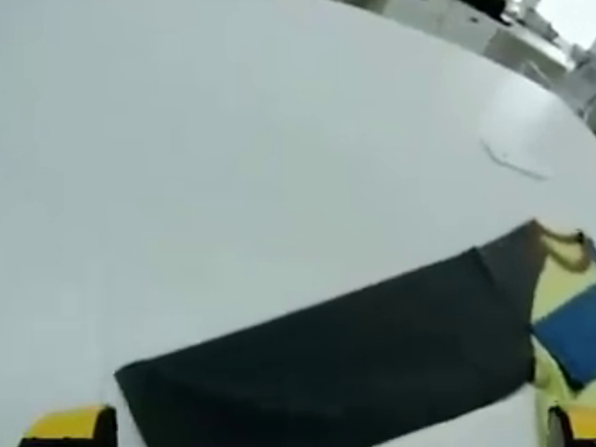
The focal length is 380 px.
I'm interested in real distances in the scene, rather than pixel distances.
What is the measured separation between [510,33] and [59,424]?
2991 mm

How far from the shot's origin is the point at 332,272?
0.286 metres

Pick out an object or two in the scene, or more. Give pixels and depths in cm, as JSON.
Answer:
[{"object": "white table", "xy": [101, 152], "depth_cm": 30.3}, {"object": "garment", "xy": [369, 358], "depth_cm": 24.2}]

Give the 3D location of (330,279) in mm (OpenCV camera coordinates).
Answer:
(24, 42, 280)

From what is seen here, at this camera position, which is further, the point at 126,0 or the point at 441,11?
the point at 441,11

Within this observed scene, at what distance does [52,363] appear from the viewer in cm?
18.1

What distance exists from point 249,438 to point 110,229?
17.5 cm

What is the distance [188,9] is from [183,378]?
61.7 centimetres

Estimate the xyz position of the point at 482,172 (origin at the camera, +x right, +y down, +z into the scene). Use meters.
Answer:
(0.247, -0.073, 0.467)

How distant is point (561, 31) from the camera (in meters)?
4.345

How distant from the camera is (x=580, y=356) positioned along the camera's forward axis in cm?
28.9

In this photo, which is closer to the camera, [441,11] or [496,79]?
[496,79]

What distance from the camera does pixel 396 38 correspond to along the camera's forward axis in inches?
30.66

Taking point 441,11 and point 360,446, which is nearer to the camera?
point 360,446

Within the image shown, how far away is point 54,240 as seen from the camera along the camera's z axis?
0.235 m

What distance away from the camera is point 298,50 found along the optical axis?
1.822 feet

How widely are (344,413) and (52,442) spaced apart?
180 millimetres

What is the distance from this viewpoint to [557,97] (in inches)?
42.10
